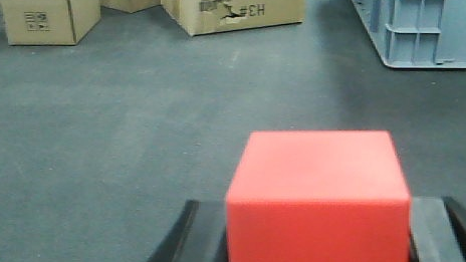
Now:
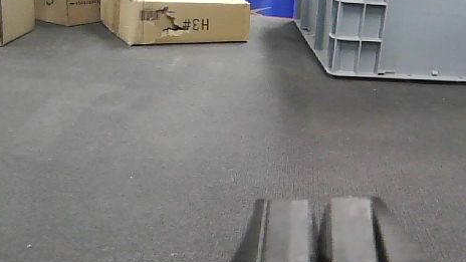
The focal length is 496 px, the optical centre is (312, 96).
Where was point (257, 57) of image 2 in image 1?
[313, 44]
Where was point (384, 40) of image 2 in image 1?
[443, 31]
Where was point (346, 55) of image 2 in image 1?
[404, 47]
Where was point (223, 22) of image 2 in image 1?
[278, 6]
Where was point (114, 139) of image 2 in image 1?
[191, 160]
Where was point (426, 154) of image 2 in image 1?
out of view
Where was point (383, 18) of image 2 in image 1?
[442, 9]
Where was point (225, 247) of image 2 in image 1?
out of view
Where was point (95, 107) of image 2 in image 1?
[169, 120]
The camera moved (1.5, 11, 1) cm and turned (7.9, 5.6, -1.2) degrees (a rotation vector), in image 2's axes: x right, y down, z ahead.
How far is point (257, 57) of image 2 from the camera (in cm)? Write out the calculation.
Same point in image 1: (313, 44)
Lens distortion: small
Corrected for the turn = (313, 44) rotated by (-7.9, -5.6, 1.2) degrees = (265, 112)
Shift in y = 112 − 57 = 55 px
Pixels from centre = 112 − 96 = 16 px
Depth = (focal length × move down − pixels from centre × move ahead) / shift = (496 × 11 − 16 × 1) / 55 = (5456 − 16) / 55 = 5440 / 55 = 98.9 cm
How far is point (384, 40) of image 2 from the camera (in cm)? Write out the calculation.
Same point in image 1: (443, 31)
Lens distortion: small
Corrected for the turn = (443, 31) rotated by (-7.9, -5.6, 1.2) degrees = (392, 103)
Shift in y = 103 − 40 = 63 px
Pixels from centre = 103 − 96 = 7 px
Depth = (focal length × move down − pixels from centre × move ahead) / shift = (496 × 11 − 7 × 1) / 63 = (5456 − 7) / 63 = 5449 / 63 = 86.5 cm
